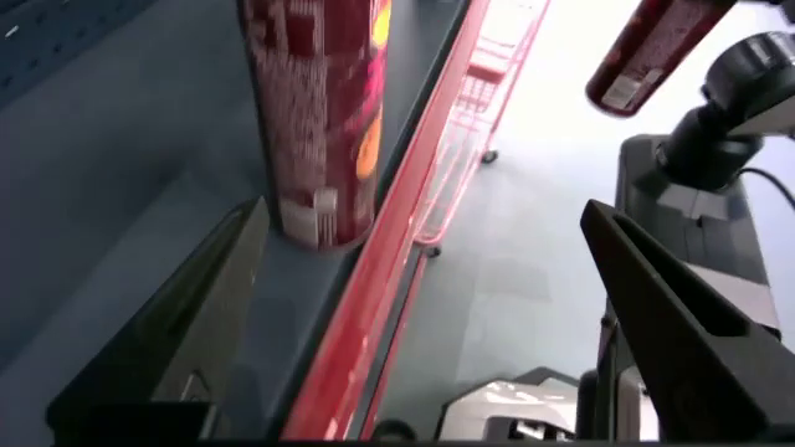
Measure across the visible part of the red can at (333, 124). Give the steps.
Physical size ≈ 5.8 cm
Edge pixels: (261, 124), (380, 124)
Apparent size = 380 − 261 = 119 px
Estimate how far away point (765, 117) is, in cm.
40.7
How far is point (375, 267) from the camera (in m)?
0.280
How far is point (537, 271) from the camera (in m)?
1.436
